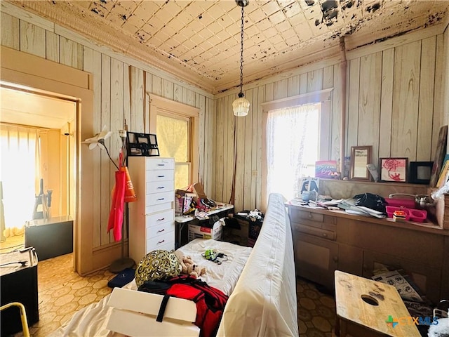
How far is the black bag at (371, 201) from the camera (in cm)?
174.5
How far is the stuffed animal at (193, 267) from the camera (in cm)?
145.3
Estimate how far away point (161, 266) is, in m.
1.30
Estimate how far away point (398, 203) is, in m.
1.65
